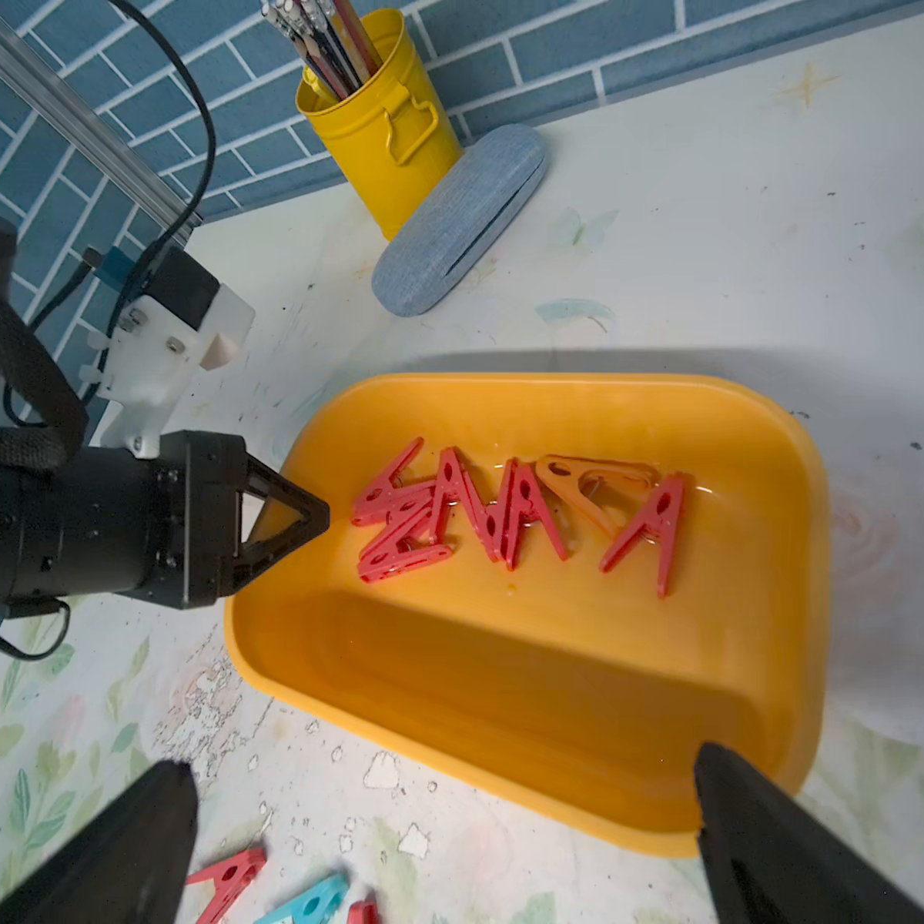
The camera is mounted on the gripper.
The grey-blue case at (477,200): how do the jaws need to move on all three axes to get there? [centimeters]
right: 3.2 centimeters, up: 8.7 centimeters, forward: 35.5 centimeters

